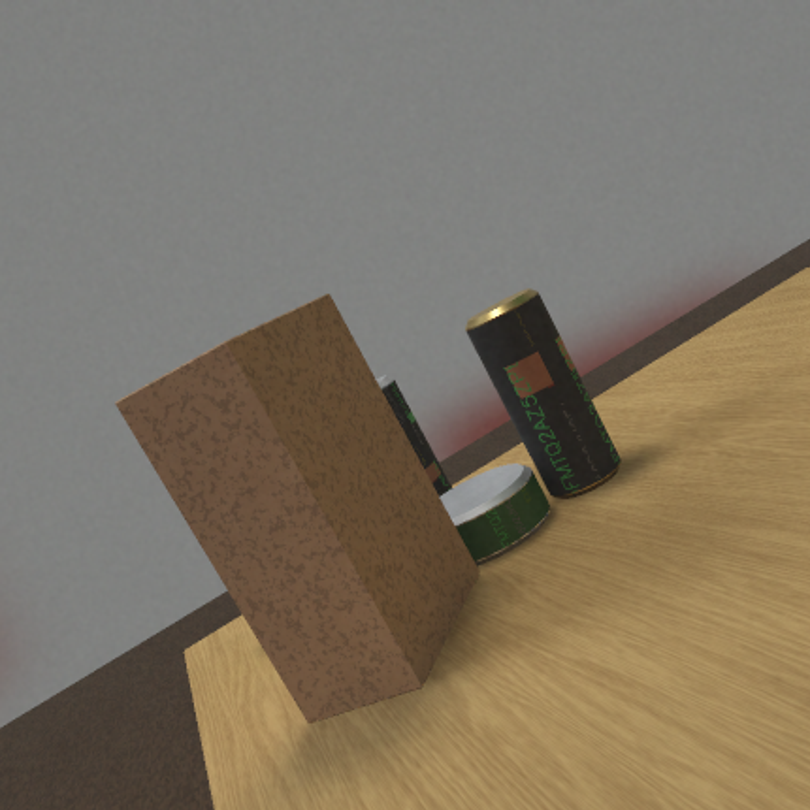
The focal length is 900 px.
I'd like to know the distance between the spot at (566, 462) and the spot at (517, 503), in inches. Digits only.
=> 1.9
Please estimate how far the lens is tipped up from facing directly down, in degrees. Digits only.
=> 83
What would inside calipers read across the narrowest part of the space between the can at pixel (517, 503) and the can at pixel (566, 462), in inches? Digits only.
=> 0.2
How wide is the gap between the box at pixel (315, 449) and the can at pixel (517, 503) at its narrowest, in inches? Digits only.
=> 0.4
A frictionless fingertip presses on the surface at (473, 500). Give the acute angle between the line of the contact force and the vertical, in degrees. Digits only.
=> 1
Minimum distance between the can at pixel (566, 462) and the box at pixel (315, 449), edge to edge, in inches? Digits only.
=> 3.4
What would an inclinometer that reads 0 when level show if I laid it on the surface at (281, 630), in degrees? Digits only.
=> 90
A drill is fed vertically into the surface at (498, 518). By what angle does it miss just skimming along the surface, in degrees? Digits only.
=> 1
